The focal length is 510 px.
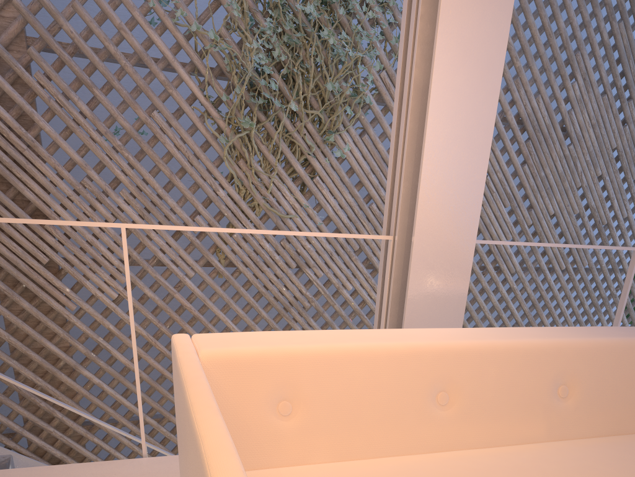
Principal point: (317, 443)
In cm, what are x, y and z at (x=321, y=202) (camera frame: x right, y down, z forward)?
(2, -119, 250)

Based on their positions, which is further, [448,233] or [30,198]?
[30,198]

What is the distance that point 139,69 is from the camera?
10.4 feet

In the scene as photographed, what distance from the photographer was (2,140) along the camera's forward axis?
193 centimetres

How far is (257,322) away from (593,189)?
2275 mm

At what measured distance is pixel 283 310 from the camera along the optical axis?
8.65 ft

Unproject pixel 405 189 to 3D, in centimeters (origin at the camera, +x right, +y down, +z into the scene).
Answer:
(19, -54, 109)

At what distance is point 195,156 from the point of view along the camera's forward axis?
89.0 inches

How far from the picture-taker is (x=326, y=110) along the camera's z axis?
237cm

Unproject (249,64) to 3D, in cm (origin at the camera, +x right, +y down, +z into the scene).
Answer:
(-28, -156, 210)

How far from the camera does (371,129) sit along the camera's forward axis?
2467 mm

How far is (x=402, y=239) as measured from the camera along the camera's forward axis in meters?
1.13

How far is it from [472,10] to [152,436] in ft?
7.26

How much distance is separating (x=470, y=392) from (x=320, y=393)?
0.78ft

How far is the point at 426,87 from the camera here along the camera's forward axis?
1.02 m

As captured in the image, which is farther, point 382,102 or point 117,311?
point 382,102

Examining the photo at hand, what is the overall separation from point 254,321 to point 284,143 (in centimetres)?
82

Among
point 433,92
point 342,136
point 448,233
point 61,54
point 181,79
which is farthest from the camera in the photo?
point 342,136

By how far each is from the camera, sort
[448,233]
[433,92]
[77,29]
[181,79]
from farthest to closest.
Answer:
[77,29] > [181,79] > [448,233] > [433,92]

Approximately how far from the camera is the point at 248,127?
7.30 feet

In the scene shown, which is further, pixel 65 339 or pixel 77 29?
pixel 77 29

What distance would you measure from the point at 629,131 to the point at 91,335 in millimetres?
3319

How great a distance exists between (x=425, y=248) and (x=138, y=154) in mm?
1693
